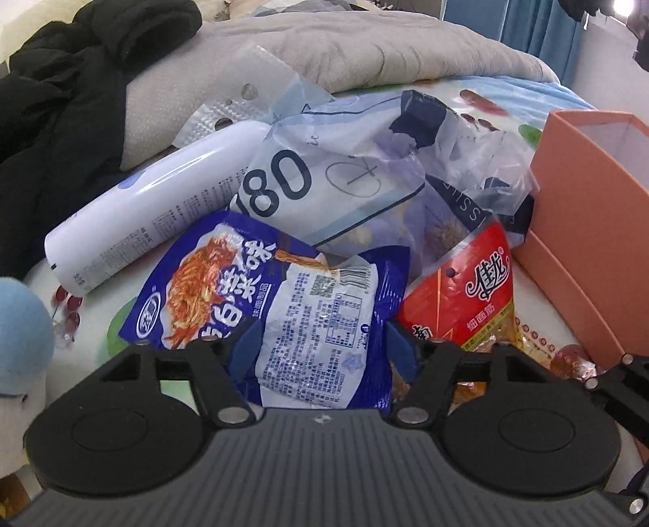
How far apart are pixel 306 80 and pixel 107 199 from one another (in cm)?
19.8

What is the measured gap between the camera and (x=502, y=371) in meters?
0.07

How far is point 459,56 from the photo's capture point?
422 millimetres

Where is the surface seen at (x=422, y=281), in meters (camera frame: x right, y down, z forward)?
(0.055, 0.015, 0.164)

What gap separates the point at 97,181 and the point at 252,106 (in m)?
0.17

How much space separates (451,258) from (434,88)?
38.3 centimetres

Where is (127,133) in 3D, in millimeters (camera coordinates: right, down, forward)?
(-209, -129, 252)

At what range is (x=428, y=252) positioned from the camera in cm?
16.5

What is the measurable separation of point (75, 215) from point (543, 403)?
265 millimetres

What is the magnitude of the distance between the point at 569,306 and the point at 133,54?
508mm

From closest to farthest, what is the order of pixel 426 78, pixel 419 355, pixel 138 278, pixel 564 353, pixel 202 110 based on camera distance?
pixel 419 355
pixel 564 353
pixel 138 278
pixel 202 110
pixel 426 78

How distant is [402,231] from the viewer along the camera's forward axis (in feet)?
0.54

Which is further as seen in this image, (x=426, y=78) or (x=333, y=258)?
(x=426, y=78)

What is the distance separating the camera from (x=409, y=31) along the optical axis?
449 mm

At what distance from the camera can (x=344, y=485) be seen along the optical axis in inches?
1.60

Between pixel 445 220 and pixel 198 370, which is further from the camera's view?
pixel 445 220

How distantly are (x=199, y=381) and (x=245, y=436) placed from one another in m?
0.03

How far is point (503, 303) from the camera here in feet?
0.48

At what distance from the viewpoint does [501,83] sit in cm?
45.1

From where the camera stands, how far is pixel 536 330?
0.17 m

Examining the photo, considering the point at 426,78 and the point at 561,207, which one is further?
the point at 426,78

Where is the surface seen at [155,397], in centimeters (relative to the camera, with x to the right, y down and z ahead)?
(-4.1, 3.4, 5.9)

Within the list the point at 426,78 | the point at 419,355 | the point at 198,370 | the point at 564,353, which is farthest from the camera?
the point at 426,78
